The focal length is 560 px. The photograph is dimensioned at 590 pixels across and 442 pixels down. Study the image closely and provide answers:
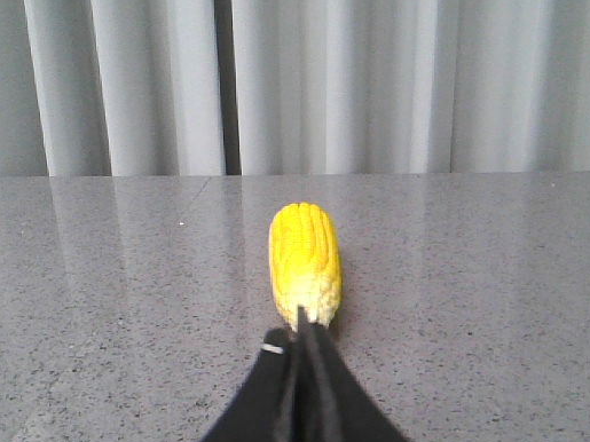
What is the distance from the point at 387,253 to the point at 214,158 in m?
0.349

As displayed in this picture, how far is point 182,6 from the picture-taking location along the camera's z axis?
690mm

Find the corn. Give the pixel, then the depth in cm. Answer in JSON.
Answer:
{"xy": [304, 249], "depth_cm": 36.7}

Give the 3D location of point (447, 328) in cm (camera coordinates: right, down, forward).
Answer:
(9.5, 6.7, 35.6)

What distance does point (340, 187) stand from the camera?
68.5 centimetres

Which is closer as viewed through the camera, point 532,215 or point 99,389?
point 99,389

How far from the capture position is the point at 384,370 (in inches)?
12.36

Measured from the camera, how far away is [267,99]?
0.724m

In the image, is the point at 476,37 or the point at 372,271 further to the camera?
the point at 476,37

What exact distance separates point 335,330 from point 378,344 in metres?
0.030

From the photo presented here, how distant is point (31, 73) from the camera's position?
2.434ft

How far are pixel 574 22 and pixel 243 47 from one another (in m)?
0.400

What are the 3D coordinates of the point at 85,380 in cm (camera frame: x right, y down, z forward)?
(-11.4, 8.7, 30.9)

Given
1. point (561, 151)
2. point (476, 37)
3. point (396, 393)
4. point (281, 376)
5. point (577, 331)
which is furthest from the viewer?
point (561, 151)

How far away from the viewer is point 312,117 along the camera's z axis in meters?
0.730

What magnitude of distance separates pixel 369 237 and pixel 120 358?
26.0 cm

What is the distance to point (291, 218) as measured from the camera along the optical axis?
0.427 meters

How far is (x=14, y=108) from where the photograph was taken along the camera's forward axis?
75.0 cm
